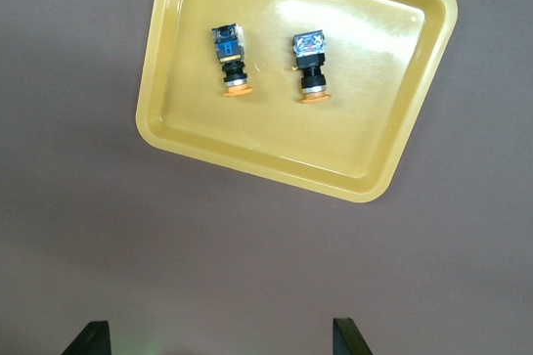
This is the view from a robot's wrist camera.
- Sideways distance, fingertips to the yellow tray seen at (x=386, y=20) (mm)? Just the number. Positive means right.
= +177
- In the camera on the hand, the yellow tray seen at (x=386, y=20) is how much up or down from the gripper center line (mm)? Just the number. Use signs: + is up.
= +222
- Tell me the distance from the camera to the yellow tray seen at (x=386, y=20). I need it in mm. Just the number.
= 438
